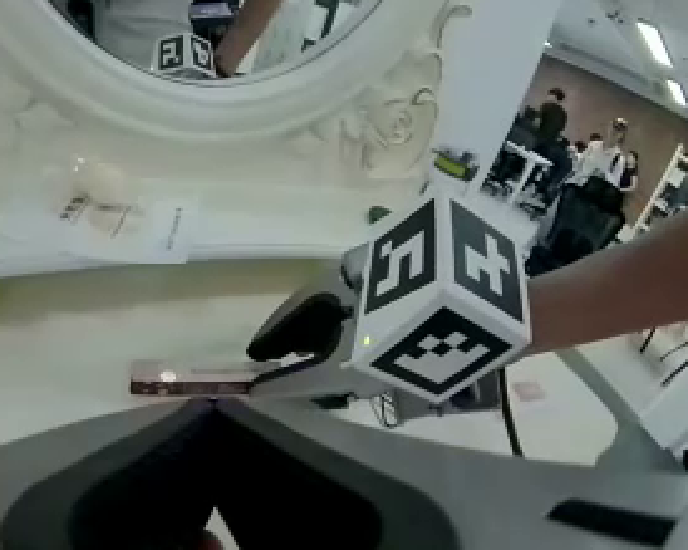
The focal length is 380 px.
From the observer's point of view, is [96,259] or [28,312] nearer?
[96,259]

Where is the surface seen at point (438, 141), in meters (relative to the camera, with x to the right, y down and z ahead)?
(0.144, -0.189, 0.555)

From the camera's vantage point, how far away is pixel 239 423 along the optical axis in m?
0.095

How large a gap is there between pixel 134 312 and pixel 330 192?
0.885 ft

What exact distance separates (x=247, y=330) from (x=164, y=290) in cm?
9.3

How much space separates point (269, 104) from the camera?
0.339 m

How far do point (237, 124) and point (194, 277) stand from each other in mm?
169

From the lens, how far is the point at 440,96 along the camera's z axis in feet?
1.597

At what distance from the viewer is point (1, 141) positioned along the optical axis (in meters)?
0.213

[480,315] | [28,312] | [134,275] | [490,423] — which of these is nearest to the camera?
[480,315]

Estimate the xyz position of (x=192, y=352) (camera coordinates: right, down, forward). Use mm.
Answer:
(-127, 71, 311)

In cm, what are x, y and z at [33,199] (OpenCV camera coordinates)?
(-23.9, -5.4, 22.5)

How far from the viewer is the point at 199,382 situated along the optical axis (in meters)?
0.281

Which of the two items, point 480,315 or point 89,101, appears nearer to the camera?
point 480,315

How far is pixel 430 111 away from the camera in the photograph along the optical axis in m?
0.481

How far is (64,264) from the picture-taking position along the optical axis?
20.8 cm

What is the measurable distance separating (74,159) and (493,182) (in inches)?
214.14

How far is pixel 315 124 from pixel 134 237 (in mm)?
240

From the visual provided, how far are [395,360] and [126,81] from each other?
0.282 meters

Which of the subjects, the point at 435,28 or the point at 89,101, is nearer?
the point at 89,101

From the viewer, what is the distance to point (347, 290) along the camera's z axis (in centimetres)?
27.7

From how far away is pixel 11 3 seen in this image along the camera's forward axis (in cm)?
15.0

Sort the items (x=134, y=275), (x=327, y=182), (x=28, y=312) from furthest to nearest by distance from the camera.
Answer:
(x=327, y=182), (x=134, y=275), (x=28, y=312)
